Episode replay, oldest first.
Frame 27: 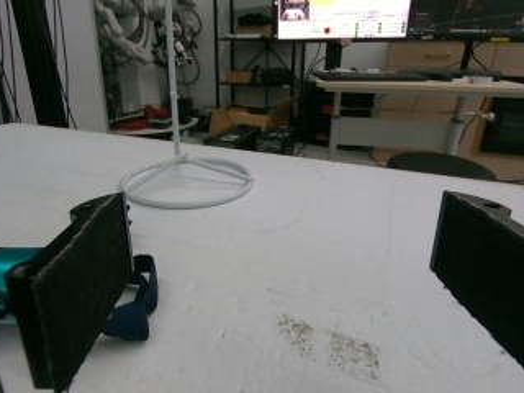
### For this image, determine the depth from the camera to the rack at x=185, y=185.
0.36 meters

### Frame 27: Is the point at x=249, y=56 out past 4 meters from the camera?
no

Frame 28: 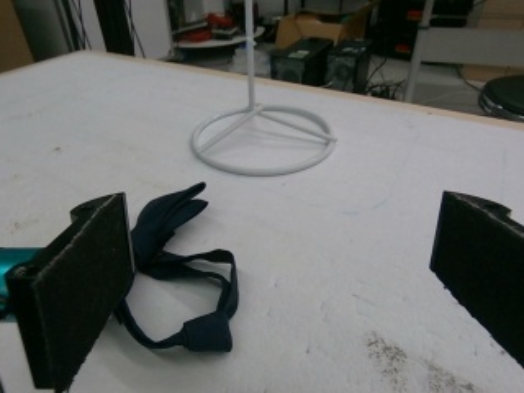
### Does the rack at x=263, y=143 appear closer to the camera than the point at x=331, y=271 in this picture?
no

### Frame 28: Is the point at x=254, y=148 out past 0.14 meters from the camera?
yes

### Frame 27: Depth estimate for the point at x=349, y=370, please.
0.16 meters

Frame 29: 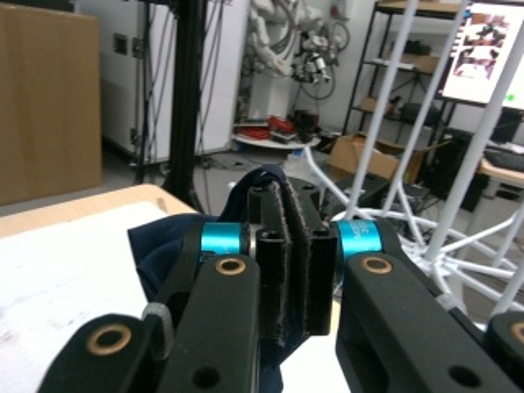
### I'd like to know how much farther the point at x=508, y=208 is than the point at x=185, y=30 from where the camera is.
0.37 meters

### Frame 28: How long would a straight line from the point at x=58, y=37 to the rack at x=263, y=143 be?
2.26 meters

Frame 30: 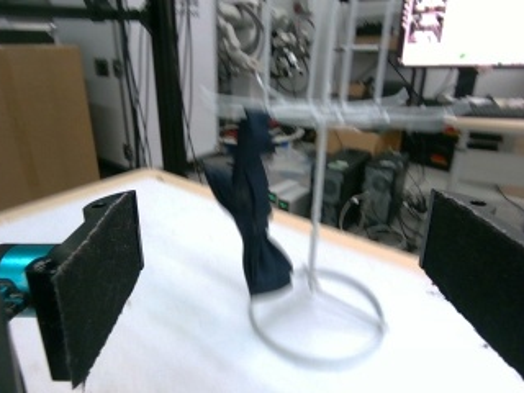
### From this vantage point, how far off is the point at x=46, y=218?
0.55 meters

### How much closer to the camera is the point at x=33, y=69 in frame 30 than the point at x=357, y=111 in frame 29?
1.54 meters

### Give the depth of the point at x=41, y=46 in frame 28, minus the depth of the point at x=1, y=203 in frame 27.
1.82 meters

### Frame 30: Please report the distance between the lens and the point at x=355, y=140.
2.56 meters

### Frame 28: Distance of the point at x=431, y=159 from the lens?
0.31 meters

